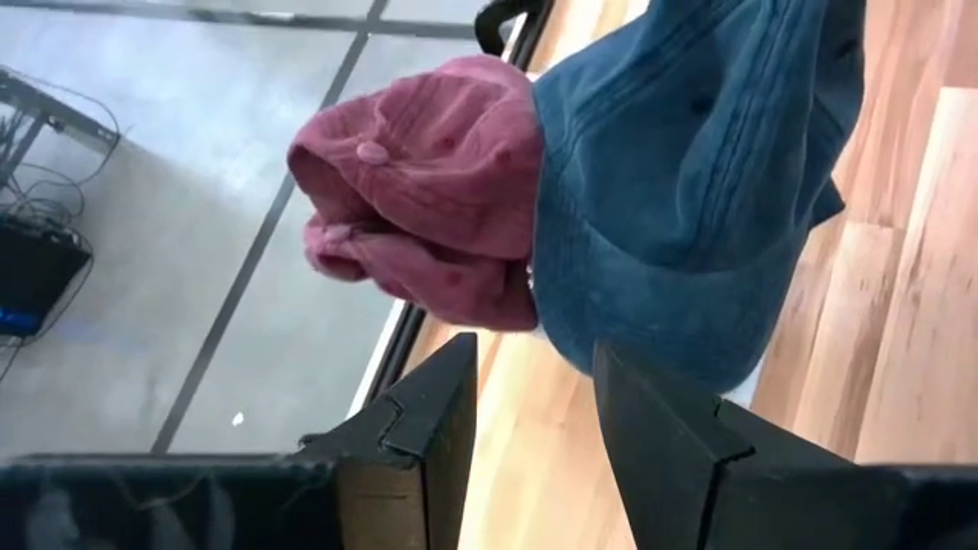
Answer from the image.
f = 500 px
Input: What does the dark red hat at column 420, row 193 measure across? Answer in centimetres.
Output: Roughly 14.3 cm.
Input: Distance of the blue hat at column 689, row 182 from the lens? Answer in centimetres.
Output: Around 22.8 cm.
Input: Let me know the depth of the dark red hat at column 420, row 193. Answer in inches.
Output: Somewhere near 10.5 in.
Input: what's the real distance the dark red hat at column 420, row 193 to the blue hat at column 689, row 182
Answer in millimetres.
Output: That's roughly 135 mm.
